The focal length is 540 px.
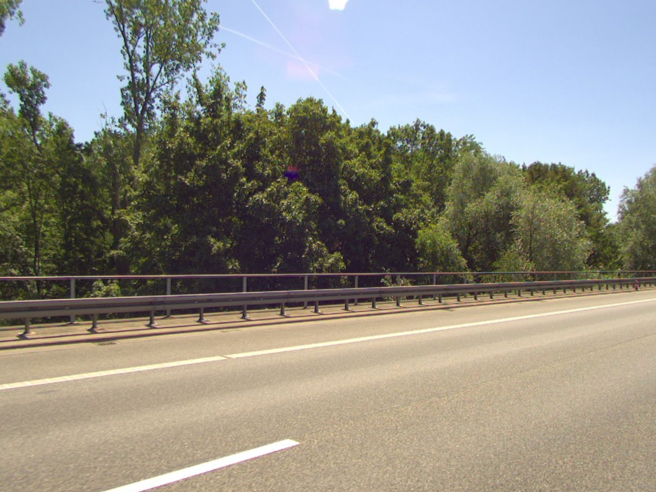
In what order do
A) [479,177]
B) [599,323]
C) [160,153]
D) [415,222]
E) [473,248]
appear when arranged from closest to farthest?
[599,323] → [160,153] → [415,222] → [479,177] → [473,248]

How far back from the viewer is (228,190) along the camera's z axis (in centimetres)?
2024

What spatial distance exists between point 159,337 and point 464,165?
128 feet

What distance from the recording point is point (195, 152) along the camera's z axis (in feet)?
68.1

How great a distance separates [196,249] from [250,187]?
2.99 m

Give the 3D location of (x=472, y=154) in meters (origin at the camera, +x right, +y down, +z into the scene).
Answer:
(11.67, -7.18, 45.63)

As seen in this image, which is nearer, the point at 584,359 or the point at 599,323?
the point at 584,359

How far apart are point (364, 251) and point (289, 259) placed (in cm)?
469

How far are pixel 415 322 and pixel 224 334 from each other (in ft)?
17.5

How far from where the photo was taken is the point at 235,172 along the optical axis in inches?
784

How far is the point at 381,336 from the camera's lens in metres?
11.1

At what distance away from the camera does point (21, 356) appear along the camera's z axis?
323 inches

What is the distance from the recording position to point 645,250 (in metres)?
53.6

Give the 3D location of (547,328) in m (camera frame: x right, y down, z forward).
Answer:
(5.15, 1.89, 13.20)

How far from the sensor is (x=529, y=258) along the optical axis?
34.2 m

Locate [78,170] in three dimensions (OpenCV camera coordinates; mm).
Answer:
(-14193, -4141, 29697)

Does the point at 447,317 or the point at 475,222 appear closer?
the point at 447,317

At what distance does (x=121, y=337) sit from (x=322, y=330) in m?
4.37

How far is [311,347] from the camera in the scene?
9.62 metres

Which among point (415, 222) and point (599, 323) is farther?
point (415, 222)

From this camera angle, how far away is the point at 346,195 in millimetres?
24052

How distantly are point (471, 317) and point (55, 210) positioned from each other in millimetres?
28543

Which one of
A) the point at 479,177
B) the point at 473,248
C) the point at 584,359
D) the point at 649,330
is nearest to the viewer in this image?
the point at 584,359
